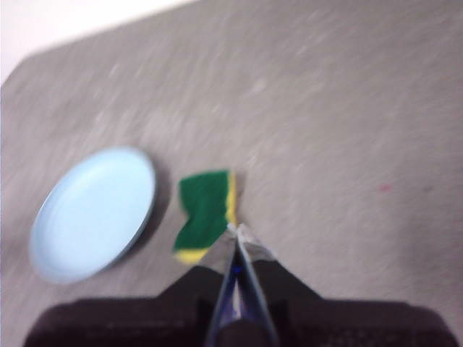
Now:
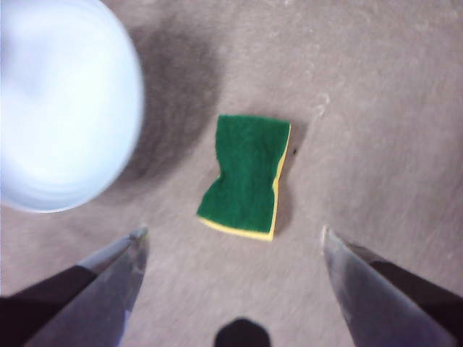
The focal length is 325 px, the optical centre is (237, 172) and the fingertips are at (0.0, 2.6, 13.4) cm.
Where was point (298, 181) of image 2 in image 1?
[248, 210]
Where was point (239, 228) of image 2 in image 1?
[204, 247]
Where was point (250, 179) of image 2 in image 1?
[207, 213]
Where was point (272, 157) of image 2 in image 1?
[221, 195]
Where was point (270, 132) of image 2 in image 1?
[216, 179]
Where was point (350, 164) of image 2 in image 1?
[280, 189]
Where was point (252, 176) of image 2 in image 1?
[208, 211]
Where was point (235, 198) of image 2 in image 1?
[199, 229]
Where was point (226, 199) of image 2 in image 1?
[193, 232]
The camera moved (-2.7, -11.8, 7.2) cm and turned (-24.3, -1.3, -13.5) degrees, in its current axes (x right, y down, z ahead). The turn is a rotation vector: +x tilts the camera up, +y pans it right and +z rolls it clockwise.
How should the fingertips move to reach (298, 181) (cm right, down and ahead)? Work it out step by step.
Same point in image 1: (248, 210)
Lens distortion: small
With the camera's turn undone = (248, 210) rotated by (24.3, 1.3, 13.5) degrees = (263, 73)
Parallax in y = 73 - 181 = -108 px
Pixels from centre = 73 - 172 = -99 px
Depth = (focal length * move down - pixels from centre * move ahead) / parallax = (325 * (-11.8) - (-99) * 7.2) / (-108) = (-3835 - (-712.8)) / (-108) = -3122.2 / (-108) = 28.9 cm
Right of the camera = (x - centre x) * depth / focal length = (298 - 237) * 28.9 / 325 = 5.4 cm
Down from the camera = (y - centre y) * depth / focal length = (181 - 172) * 28.9 / 325 = 0.8 cm
Offset = (right, down, depth) - fingertips = (5.4, 0.8, 28.9) - (0.0, 2.6, 13.4) = (5.4, -1.8, 15.5) cm
Between the fingers? no
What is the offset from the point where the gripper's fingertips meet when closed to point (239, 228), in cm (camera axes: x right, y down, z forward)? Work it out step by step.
Same point in image 1: (204, 247)
Lens distortion: small
With the camera's turn undone = (204, 247) rotated by (24.3, 1.3, 13.5) degrees = (211, 99)
Parallax in y = 99 - 228 = -129 px
Pixels from centre = 99 - 172 = -73 px
Depth = (focal length * move down - pixels from centre * move ahead) / parallax = (325 * (-11.8) - (-73) * 7.2) / (-129) = (-3835 - (-525.6)) / (-129) = -3309.4 / (-129) = 25.7 cm
Right of the camera = (x - centre x) * depth / focal length = (239 - 237) * 25.7 / 325 = 0.2 cm
Down from the camera = (y - centre y) * depth / focal length = (228 - 172) * 25.7 / 325 = 4.4 cm
Offset = (right, down, depth) - fingertips = (0.2, 4.4, 25.7) - (0.0, 2.6, 13.4) = (0.2, 1.8, 12.3) cm
Between the fingers? no
